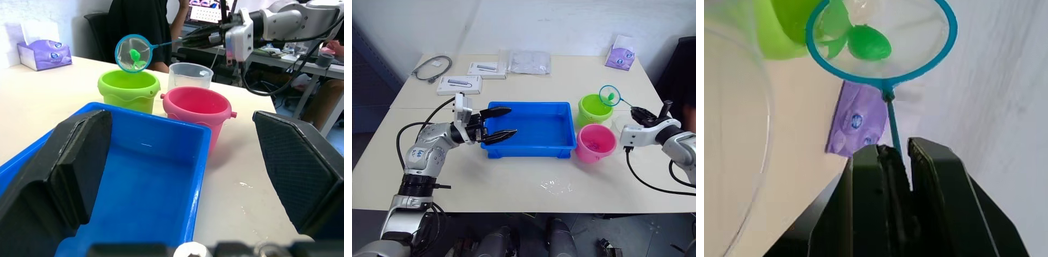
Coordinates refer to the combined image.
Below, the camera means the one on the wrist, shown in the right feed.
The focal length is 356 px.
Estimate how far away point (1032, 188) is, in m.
0.65
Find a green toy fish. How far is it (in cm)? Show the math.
Location: (867, 43)
Edges: (830, 58), (858, 25)
Size in pixels = sqrt((858 - 830)^2 + (58 - 25)^2) = 43 px
Actual size: about 2.3 cm
Distance = focal length * actual size / size in pixels = 356 * 2.3 / 43 = 19.0 cm
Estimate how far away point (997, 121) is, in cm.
63.9
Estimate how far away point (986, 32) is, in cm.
59.2
